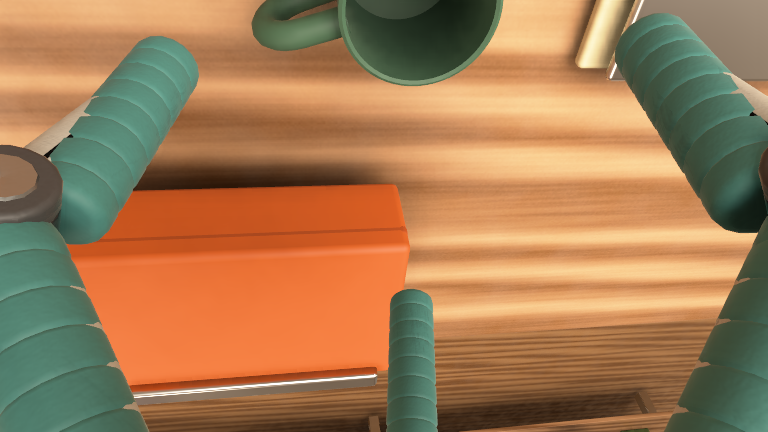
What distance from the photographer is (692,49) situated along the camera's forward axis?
88 mm

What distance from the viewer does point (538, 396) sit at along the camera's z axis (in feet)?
7.934

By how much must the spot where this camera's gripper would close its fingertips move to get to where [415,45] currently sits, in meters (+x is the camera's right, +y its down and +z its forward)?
(0.008, -0.060, 0.094)

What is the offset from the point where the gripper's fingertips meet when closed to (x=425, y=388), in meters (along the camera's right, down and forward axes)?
(0.006, 0.062, 0.013)

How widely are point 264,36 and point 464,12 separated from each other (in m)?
0.083

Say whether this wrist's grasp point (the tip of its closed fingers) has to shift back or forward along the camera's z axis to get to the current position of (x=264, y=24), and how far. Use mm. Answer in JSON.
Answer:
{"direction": "forward", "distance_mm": 67}

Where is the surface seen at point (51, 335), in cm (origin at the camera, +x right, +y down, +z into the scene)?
(-3.9, 1.4, 6.1)

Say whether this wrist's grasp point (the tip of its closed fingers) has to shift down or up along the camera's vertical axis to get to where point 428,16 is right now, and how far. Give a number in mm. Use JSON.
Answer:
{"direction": "up", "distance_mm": 77}

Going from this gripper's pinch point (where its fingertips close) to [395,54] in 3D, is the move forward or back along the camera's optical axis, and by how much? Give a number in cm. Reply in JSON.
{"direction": "forward", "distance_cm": 8.8}

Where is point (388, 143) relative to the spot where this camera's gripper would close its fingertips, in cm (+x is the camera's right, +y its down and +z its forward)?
(-0.3, -2.8, 16.9)

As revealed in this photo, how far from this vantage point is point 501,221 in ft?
1.172

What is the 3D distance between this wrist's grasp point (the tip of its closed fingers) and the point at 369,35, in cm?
10.9

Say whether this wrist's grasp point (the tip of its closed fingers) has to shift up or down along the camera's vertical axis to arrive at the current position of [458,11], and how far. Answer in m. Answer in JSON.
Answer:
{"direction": "up", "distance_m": 0.073}

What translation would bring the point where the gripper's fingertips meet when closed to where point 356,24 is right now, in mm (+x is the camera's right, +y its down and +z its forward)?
(-17, -65, 84)

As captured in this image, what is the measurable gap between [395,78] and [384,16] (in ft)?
0.171

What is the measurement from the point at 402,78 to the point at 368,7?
0.052 meters

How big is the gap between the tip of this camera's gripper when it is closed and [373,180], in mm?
188

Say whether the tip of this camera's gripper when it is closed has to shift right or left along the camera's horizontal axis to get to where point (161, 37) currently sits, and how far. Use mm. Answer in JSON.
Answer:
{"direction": "left", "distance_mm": 51}

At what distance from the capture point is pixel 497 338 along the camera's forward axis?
78.67 inches

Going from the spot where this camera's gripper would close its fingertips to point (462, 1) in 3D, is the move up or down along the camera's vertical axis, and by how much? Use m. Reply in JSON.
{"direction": "up", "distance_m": 0.077}
